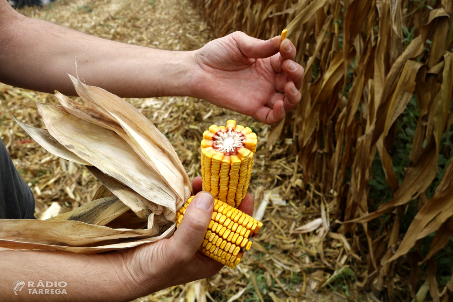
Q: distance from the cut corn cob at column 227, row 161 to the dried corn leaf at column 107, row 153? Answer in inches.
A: 4.9 in.
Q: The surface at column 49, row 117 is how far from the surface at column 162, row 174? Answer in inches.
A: 4.8 in.
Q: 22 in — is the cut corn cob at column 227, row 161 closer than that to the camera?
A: Yes.
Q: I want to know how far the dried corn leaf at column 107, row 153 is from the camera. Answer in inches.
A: 13.5 in.
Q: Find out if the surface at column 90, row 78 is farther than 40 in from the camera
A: No.
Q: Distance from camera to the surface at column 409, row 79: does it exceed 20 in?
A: No.
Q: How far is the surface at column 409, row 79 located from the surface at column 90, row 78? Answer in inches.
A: 13.9 in.
